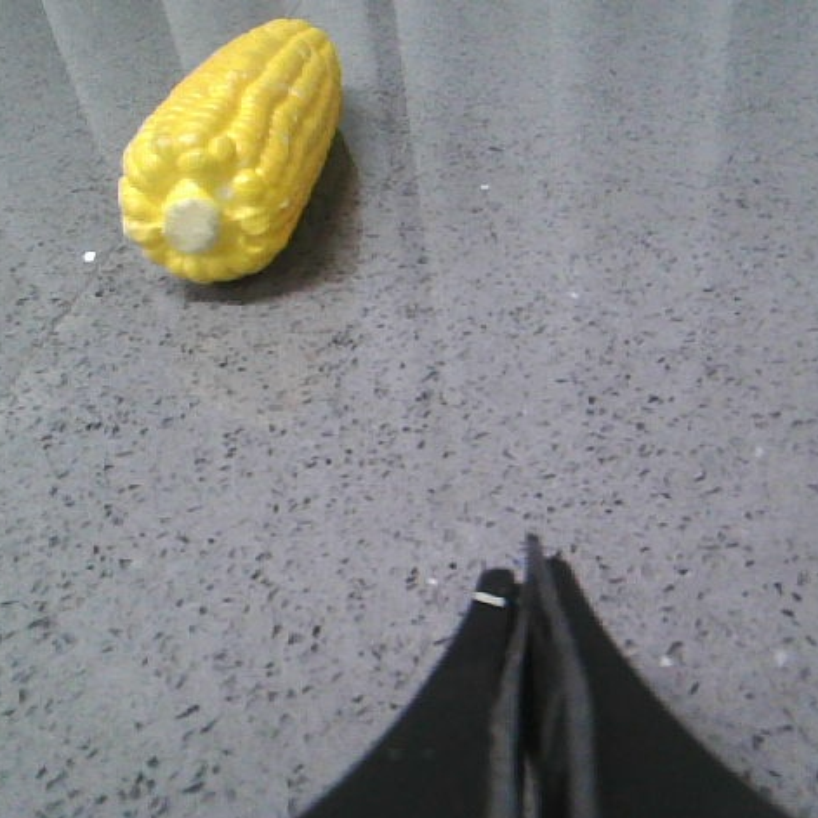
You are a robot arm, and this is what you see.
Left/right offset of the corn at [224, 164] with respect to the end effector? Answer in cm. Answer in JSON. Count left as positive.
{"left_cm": 8.1}
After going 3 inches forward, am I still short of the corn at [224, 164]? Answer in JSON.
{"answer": true}
